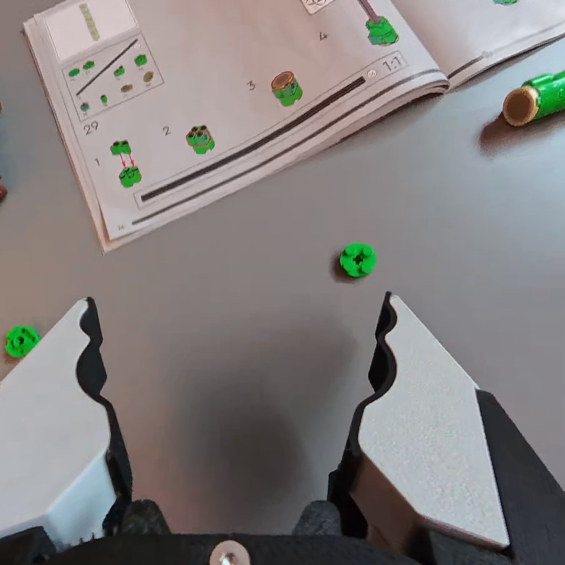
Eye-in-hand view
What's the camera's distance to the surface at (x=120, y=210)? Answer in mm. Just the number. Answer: 183
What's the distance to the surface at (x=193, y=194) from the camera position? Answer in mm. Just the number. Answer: 186
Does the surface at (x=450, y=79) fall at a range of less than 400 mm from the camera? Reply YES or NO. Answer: YES
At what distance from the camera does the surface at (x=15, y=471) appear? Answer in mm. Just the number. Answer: 57
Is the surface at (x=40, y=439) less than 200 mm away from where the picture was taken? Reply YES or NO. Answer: YES
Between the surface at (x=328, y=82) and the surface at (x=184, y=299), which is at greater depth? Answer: surface at (x=328, y=82)
